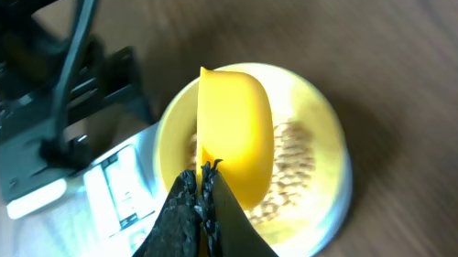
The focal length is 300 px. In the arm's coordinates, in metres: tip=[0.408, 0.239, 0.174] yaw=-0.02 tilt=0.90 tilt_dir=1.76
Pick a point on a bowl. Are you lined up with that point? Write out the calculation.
Bowl: at (288, 230)
Where the gripper would land if it went straight down: (243, 220)
Gap right in the picture ≈ 0.034 m
Gap up in the picture ≈ -0.007 m
Picture right, in the arm's axes = (cos(yaw), sin(yaw)) = (cos(-0.02), sin(-0.02)) = (1.000, -0.020)
Picture up, in the arm's axes = (-sin(yaw), cos(yaw)) = (0.020, 1.000)
Move = gap right × picture right + gap up × picture up = 0.034 × (1.000, -0.020) + (-0.007) × (0.020, 1.000) = (0.034, -0.008) m
New position = tip + move = (0.408, 0.239) + (0.034, -0.008) = (0.442, 0.231) m
Length of the move = √(0.034² + (-0.008)²) = 0.035 m
Lined up (within 0.02 m)? 0.035 ≥ 0.02, so no
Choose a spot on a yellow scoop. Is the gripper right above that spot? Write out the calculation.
Yellow scoop: at (234, 112)
Where the gripper would land if it went straight down: (243, 220)
Gap right in the picture ≈ 0.015 m (as if seen from straight overhead; perspective puts the point's pixel left of the landing spot)
Gap up in the picture ≈ 0.032 m
Picture right, in the arm's axes = (cos(yaw), sin(yaw)) = (cos(-0.02), sin(-0.02)) = (1.000, -0.020)
Picture up, in the arm's axes = (-sin(yaw), cos(yaw)) = (0.020, 1.000)
Move = gap right × picture right + gap up × picture up = 0.015 × (1.000, -0.020) + 0.032 × (0.020, 1.000) = (0.016, 0.032) m
New position = tip + move = (0.408, 0.239) + (0.016, 0.032) = (0.424, 0.271) m
Length of the move = √(0.016² + 0.032²) = 0.036 m
Lined up (within 0.02 m)? 0.036 ≥ 0.02, so no
